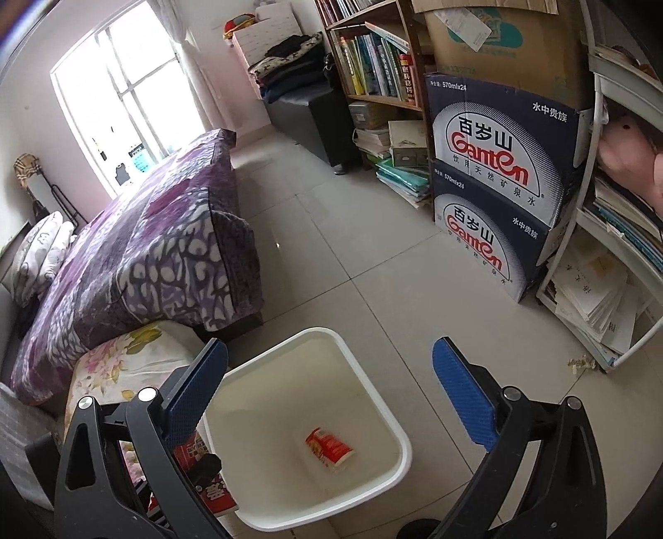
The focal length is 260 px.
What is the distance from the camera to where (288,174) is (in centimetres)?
131.1

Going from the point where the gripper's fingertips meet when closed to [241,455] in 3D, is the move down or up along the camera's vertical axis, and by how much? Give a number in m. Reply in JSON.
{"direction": "down", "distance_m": 0.226}

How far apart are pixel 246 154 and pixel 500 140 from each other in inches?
76.89

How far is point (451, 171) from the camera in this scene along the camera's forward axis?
54.7 centimetres

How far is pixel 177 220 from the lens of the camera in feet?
1.636

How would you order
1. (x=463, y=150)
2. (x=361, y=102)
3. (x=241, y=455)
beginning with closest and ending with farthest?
(x=241, y=455) → (x=463, y=150) → (x=361, y=102)

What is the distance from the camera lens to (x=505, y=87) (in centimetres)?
26.9

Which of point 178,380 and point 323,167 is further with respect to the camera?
point 323,167

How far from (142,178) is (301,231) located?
1.273 meters

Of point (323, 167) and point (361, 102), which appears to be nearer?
point (361, 102)

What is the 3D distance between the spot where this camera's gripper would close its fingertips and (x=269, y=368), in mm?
240

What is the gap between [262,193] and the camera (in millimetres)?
1252

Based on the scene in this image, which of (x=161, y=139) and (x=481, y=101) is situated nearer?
(x=481, y=101)

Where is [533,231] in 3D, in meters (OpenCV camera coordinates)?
(0.391, -0.075, 0.379)

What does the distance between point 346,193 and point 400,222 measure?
11.95 inches

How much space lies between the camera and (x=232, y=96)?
69.04 inches

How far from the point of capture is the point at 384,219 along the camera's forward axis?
0.844 metres

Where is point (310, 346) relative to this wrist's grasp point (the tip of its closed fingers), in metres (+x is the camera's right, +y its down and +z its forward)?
(-0.030, 0.066, 0.208)

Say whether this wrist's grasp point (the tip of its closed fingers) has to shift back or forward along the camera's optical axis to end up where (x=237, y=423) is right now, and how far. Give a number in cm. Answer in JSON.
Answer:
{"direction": "forward", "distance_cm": 19.4}

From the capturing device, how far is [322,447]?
39.7 cm

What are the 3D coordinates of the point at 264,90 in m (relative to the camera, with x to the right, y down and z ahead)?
(-0.442, -1.179, 1.329)

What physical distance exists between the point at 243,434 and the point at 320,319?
37.7cm

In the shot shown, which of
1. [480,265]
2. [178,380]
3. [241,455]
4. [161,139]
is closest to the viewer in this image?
[178,380]

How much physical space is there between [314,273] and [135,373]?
0.564m

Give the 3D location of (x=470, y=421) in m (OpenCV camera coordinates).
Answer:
(0.049, 0.053, 0.068)

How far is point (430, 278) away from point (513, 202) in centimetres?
30.1

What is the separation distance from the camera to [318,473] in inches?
14.51
